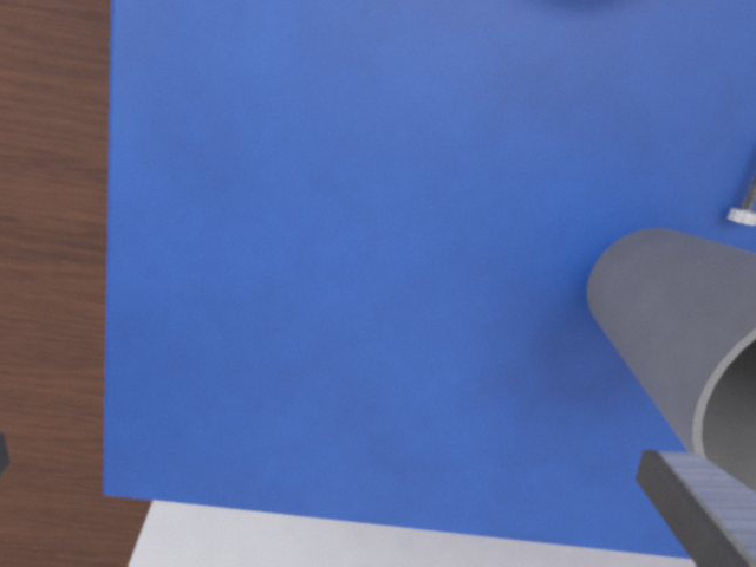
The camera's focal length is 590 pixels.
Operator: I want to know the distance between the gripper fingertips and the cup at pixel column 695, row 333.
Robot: 16.8 cm
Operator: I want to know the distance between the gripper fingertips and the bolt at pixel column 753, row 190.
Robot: 27.7 cm
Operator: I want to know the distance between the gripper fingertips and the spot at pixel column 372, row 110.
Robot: 20.3 cm
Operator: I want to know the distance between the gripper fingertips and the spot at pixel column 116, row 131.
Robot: 22.1 cm
